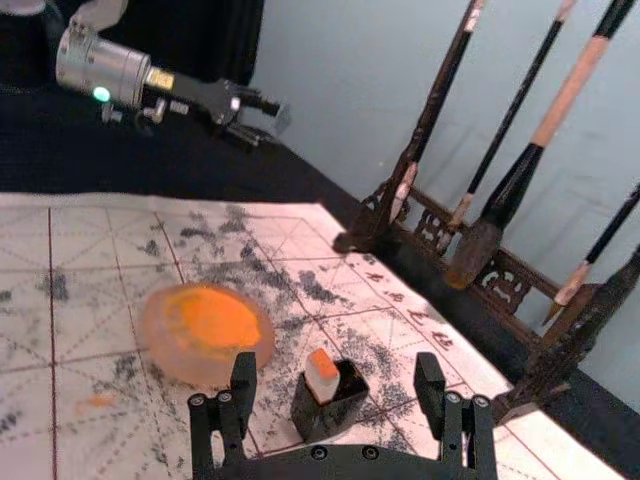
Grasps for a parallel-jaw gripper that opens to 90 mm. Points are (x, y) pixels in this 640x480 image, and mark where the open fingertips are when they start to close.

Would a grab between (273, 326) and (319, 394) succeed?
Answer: No

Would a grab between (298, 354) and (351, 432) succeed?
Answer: Yes

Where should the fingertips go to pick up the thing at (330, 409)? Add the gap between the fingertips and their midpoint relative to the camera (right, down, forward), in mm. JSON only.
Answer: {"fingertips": [[283, 408], [375, 366]], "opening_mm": 75, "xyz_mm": [10, 86, 234]}

